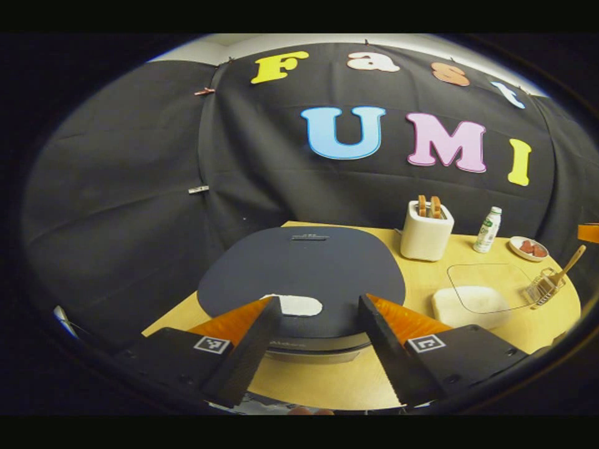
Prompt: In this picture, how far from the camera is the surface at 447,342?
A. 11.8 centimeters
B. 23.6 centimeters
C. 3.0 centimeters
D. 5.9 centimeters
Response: D. 5.9 centimeters

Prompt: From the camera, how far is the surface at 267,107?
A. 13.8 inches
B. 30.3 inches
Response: B. 30.3 inches

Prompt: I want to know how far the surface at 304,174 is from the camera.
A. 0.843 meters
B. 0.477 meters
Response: A. 0.843 meters

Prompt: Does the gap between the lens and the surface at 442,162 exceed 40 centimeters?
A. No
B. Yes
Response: B. Yes

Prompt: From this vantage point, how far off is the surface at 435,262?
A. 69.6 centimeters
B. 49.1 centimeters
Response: B. 49.1 centimeters

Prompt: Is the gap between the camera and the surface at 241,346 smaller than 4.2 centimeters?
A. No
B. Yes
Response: A. No

